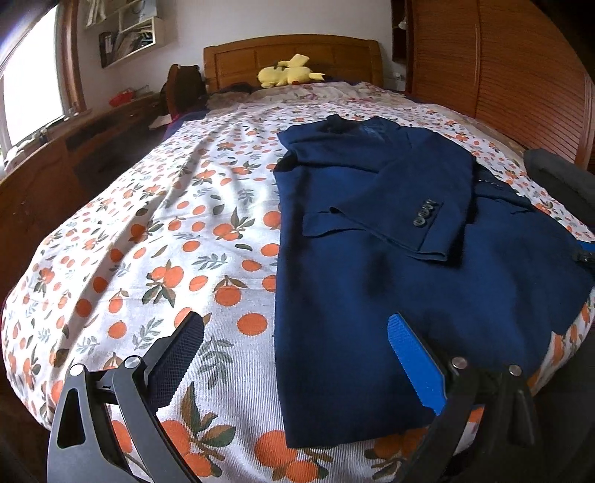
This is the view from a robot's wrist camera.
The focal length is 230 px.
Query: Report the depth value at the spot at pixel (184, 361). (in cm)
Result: 8.3 cm
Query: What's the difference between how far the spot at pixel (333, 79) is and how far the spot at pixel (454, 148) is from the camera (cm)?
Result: 89.5 cm
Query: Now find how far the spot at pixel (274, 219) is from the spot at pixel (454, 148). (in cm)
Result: 47.4 cm
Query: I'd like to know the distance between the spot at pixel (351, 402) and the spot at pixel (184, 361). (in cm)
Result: 8.5 cm
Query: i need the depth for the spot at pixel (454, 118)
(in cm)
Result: 67.2 cm
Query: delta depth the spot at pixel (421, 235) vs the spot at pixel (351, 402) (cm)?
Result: 10.6 cm
